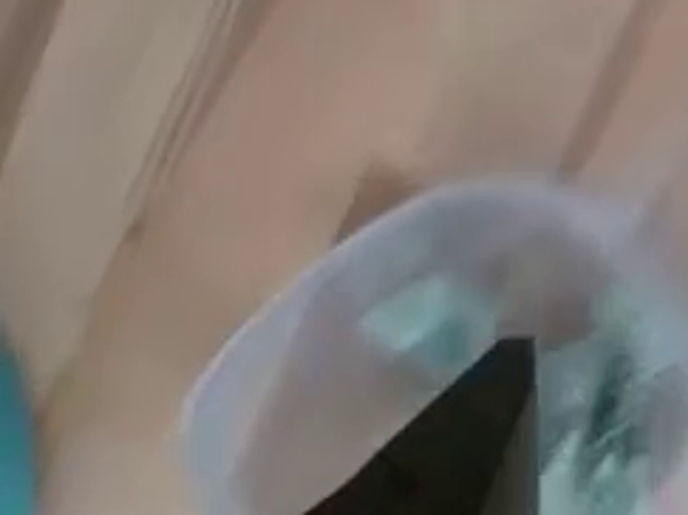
- deeper object, the point at x=216, y=43 vs the point at x=601, y=406: the point at x=216, y=43
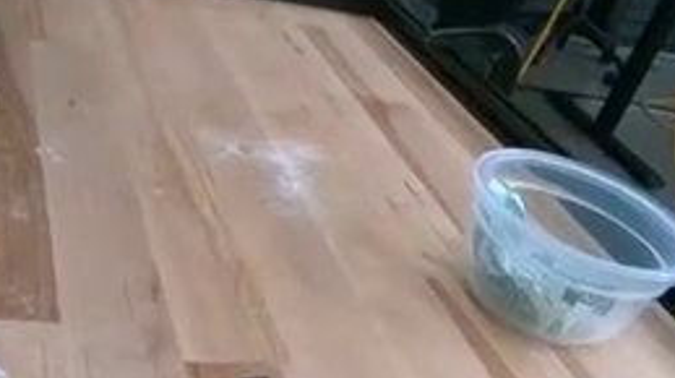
- deeper object, the point at x=319, y=37 vs the point at x=493, y=202: the point at x=319, y=37
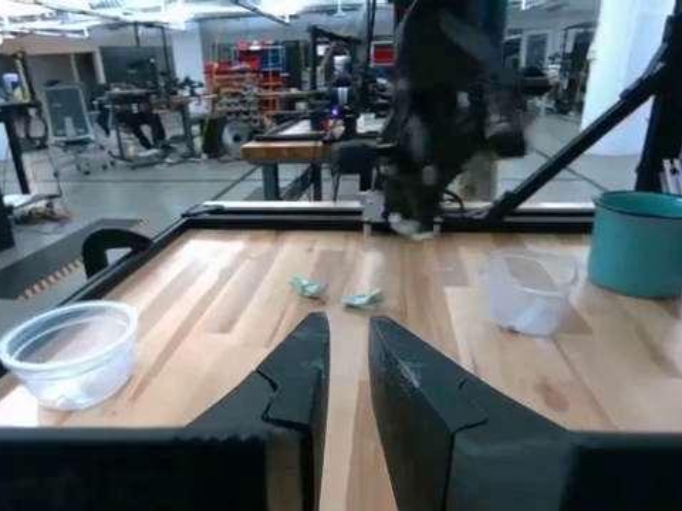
- deeper object, the point at x=361, y=324 vs the point at x=263, y=223: the point at x=263, y=223
